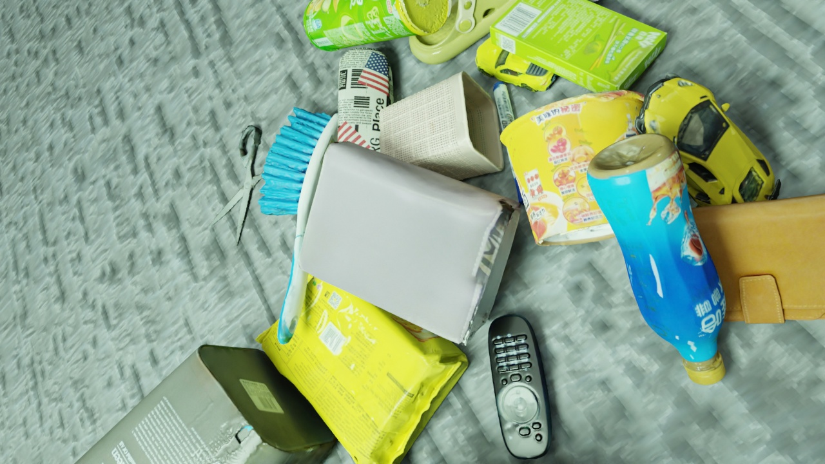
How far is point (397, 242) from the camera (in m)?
0.549
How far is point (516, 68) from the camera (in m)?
0.639
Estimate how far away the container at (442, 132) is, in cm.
64.9
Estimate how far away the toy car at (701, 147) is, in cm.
48.9
